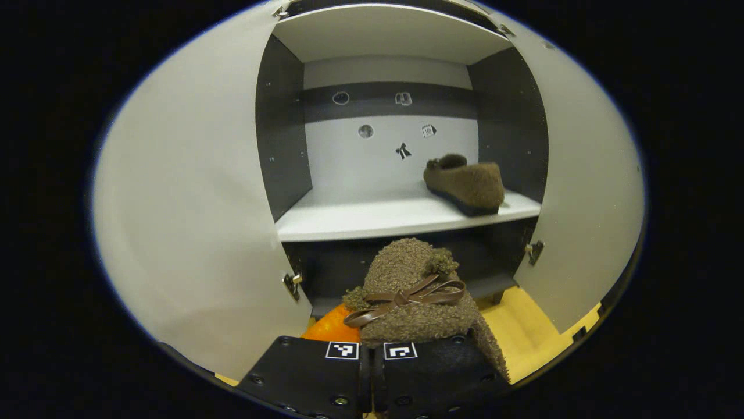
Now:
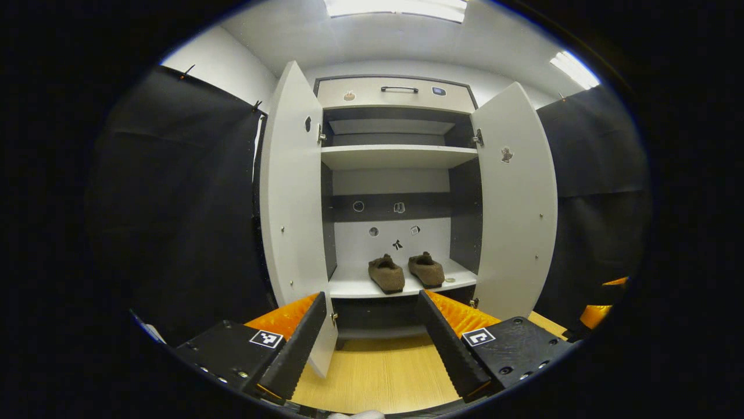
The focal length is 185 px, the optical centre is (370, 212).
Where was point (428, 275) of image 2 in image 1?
[471, 184]
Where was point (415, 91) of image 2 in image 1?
out of view
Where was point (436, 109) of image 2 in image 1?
out of view
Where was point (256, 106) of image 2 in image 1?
out of view
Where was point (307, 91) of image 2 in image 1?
out of view
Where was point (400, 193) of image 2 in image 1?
[402, 82]
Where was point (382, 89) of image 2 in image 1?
out of view
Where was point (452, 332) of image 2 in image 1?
on the gripper
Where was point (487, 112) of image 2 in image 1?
out of view
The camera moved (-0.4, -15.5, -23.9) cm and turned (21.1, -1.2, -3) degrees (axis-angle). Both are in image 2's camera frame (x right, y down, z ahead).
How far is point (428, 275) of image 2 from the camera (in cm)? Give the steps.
In image 1: (471, 184)
Lens distortion: too large to triangulate
Depth ≈ 49.7 cm
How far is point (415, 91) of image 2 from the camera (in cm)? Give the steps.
In image 1: out of view, so can't triangulate
Depth ≈ 46.3 cm
